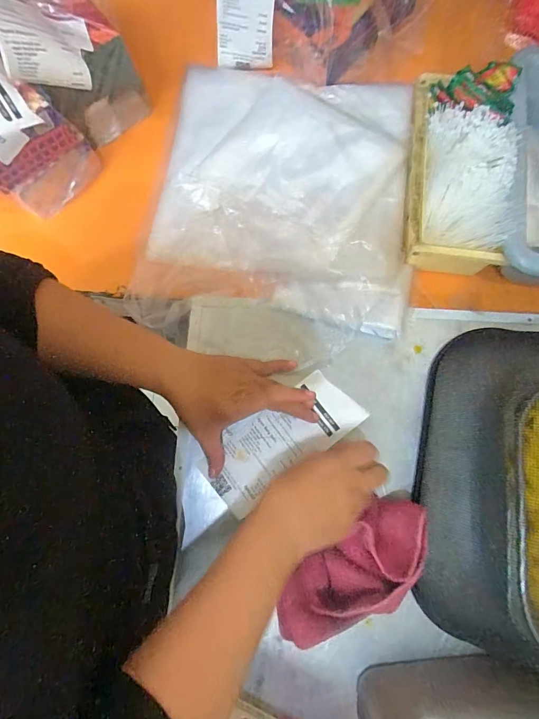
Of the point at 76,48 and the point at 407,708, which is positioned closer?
the point at 407,708

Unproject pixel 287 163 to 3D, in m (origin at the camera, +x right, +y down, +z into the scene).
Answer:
(0.023, -0.254, 0.478)

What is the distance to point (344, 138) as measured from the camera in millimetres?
479

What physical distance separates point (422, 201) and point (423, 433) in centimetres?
26.3

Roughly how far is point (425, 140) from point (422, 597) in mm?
507

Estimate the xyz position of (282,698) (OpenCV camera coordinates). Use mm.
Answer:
(14, 344, 375)

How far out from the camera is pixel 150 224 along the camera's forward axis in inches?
18.49

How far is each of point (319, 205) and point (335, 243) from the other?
0.082 meters

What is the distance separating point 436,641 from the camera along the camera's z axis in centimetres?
38.0

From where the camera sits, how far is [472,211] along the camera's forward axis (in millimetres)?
405

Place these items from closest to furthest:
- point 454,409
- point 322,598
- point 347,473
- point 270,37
point 347,473 → point 322,598 → point 454,409 → point 270,37

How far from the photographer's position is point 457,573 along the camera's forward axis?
0.382m

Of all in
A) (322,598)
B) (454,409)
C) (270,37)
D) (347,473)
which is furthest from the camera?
(270,37)

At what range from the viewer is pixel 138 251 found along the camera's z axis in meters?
0.460

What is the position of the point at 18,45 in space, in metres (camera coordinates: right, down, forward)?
(-0.252, -0.315, 0.370)

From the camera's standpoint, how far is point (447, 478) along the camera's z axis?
39.9 cm

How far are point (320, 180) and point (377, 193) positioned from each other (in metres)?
0.074

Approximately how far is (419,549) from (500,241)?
321 millimetres

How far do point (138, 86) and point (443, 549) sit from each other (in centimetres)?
66.5

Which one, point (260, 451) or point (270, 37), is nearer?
point (260, 451)

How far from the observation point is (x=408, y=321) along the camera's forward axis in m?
0.433

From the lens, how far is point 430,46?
56.0cm
